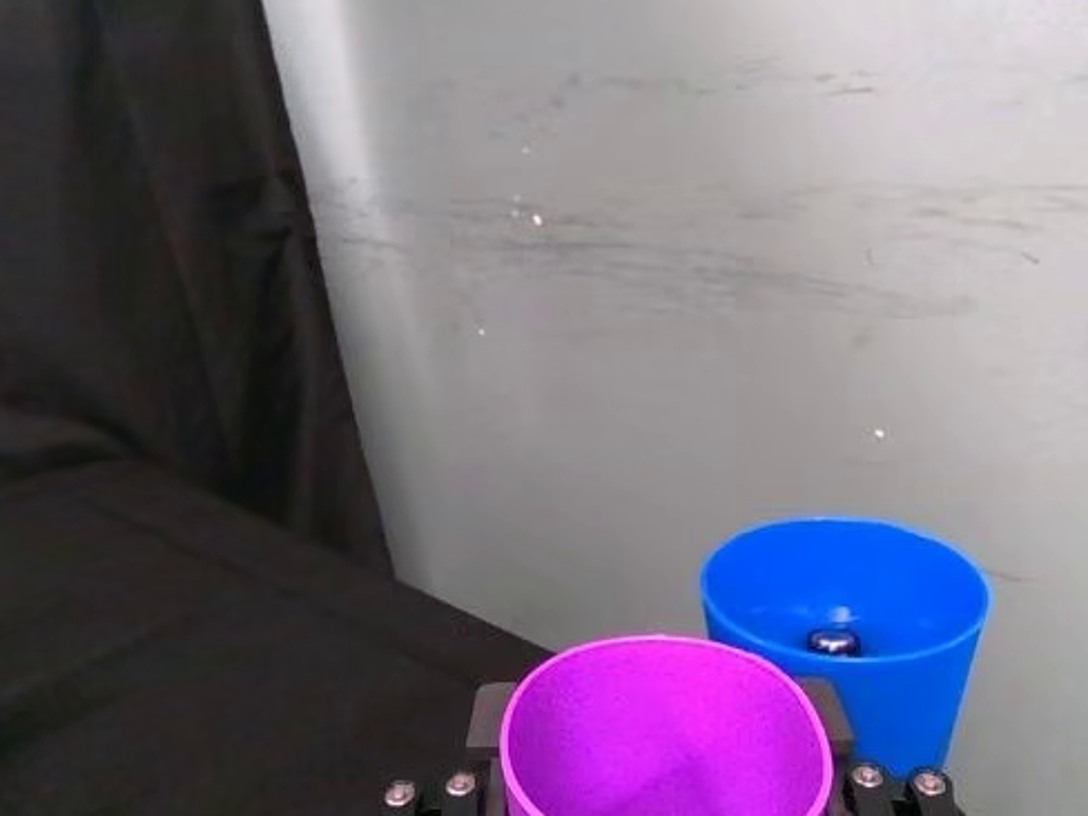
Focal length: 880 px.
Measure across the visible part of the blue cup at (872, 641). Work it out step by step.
Physical size ≈ 6.0 cm
Opposite edges: (702, 585), (969, 674)
Size in pixels = √((969 - 702)² + (674 - 585)²) = 281 px
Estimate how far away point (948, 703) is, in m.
0.181
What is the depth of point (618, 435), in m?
0.806
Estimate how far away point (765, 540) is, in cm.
22.4
